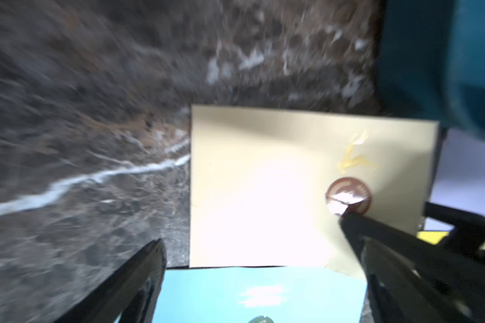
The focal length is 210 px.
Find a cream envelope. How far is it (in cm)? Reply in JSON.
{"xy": [269, 158], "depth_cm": 15.3}
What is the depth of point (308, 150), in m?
0.149
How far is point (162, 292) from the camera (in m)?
0.147
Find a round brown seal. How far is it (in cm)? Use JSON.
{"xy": [347, 194], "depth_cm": 14.6}
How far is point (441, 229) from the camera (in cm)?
23.1
